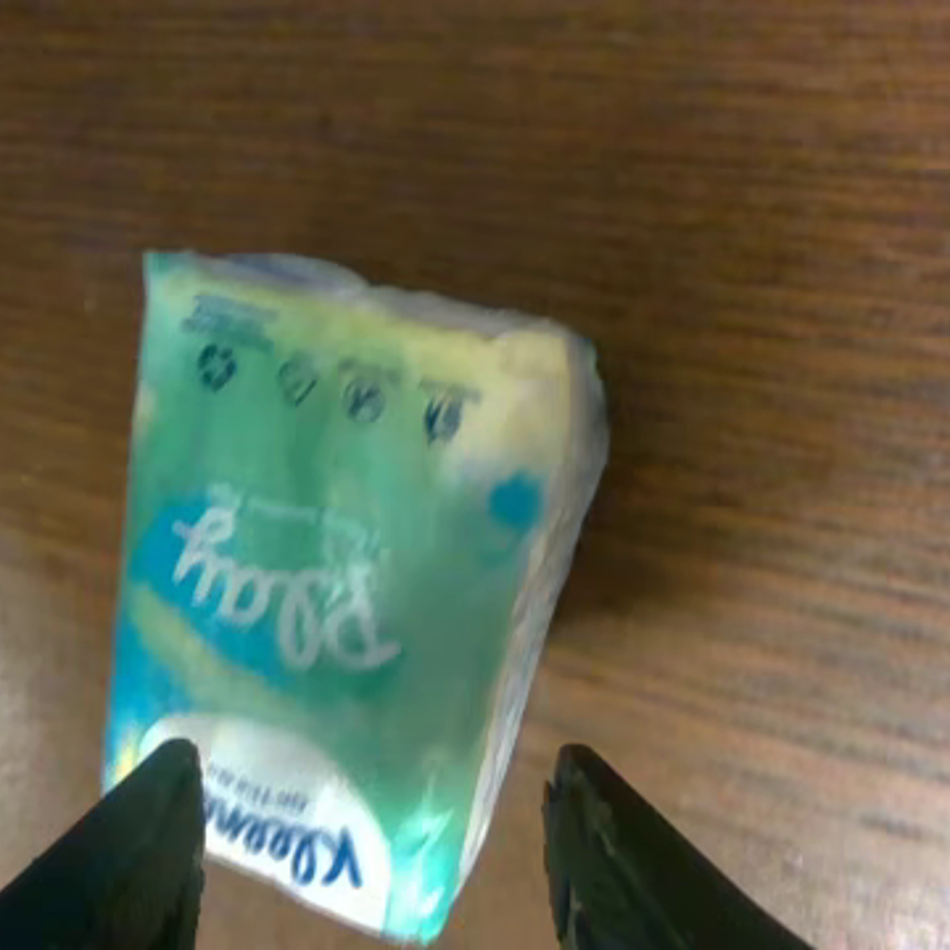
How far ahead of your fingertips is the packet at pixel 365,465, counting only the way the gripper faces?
1.0 cm
